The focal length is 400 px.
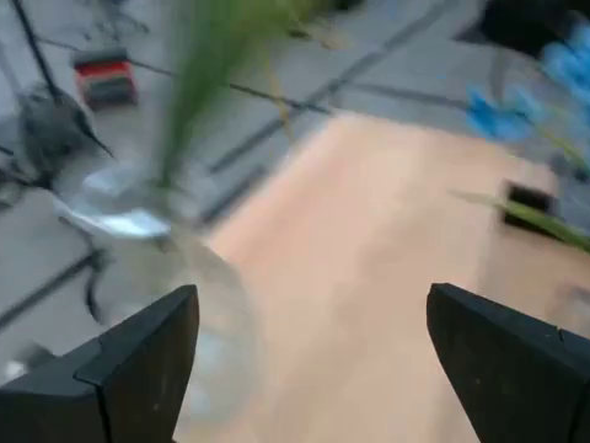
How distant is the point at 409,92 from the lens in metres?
2.710

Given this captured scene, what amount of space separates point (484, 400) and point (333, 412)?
0.134m

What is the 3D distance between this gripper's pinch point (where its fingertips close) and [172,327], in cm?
4.0

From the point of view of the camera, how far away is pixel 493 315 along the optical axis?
0.083 meters

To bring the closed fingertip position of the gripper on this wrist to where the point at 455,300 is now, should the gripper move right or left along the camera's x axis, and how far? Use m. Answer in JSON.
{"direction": "right", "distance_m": 0.033}

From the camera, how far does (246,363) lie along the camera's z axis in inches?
8.71

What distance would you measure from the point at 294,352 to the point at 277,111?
2.467 meters

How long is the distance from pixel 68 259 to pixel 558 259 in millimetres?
1705

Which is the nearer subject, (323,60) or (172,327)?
(172,327)

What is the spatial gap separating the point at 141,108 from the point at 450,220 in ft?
8.778

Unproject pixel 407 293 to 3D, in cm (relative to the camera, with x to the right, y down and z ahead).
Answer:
(7.2, 4.6, 25.9)

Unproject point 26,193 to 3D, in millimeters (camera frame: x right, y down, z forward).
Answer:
(-1382, -142, 1953)

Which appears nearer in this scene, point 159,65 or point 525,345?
point 525,345

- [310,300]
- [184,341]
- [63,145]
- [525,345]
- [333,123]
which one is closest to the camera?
[525,345]

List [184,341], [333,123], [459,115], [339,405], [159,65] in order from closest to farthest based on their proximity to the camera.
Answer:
[184,341] < [339,405] < [333,123] < [459,115] < [159,65]

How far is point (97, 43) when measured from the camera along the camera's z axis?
339.9cm

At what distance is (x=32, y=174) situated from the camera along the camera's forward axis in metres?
2.044

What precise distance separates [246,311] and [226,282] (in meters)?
0.029

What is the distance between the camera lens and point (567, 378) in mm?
63

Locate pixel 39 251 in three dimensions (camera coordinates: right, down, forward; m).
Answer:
(-1.105, 0.130, 1.647)

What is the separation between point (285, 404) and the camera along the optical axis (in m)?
0.204

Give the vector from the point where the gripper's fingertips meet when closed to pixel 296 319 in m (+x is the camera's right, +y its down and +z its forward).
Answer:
(-0.003, 0.040, 0.134)

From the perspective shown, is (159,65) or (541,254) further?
(159,65)

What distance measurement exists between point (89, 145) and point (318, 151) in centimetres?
180.8

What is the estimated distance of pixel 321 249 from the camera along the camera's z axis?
11.45 inches

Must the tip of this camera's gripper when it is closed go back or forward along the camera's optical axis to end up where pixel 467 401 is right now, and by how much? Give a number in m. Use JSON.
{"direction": "back", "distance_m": 0.021}

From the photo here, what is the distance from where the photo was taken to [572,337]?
0.073 metres
